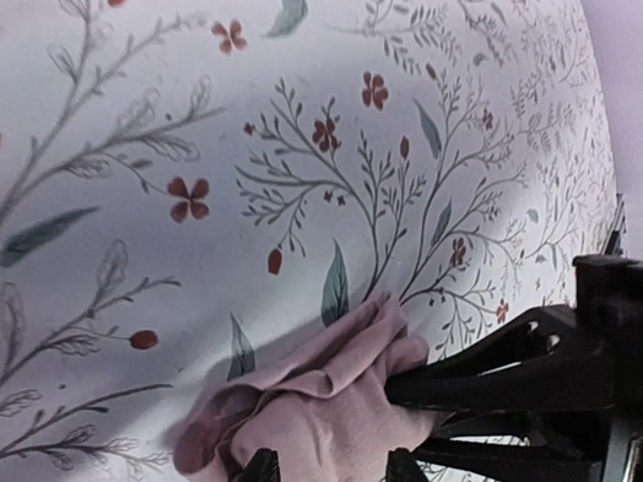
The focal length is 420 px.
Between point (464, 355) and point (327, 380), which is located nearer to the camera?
point (327, 380)

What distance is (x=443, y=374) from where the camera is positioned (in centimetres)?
14.6

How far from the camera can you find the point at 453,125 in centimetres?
20.8

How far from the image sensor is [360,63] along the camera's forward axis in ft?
0.528

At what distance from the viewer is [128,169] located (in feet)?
0.342

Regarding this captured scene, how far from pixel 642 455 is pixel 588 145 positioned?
16.59 inches

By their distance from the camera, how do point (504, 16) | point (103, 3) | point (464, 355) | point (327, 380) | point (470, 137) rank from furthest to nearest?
point (504, 16)
point (470, 137)
point (464, 355)
point (327, 380)
point (103, 3)

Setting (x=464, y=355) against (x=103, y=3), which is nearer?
(x=103, y=3)

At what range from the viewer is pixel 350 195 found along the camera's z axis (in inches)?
6.27

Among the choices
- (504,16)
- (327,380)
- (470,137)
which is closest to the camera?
(327,380)

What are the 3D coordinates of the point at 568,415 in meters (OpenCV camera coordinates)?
(0.086, 0.060, 0.120)

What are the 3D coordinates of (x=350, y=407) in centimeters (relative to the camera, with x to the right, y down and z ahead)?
(0.9, 5.3, 12.7)

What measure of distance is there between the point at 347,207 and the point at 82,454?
0.405ft

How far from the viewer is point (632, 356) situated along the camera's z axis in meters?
0.099

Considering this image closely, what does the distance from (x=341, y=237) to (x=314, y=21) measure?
84mm

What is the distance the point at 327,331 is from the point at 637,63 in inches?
26.24

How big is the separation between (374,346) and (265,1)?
127 millimetres

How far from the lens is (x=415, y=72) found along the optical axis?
0.186 meters

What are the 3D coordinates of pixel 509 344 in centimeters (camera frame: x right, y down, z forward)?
(7.6, 4.1, 15.3)

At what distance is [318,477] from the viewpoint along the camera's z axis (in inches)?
4.41

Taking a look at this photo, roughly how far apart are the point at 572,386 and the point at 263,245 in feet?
0.355

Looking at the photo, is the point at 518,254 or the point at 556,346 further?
the point at 518,254

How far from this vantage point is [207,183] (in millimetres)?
120
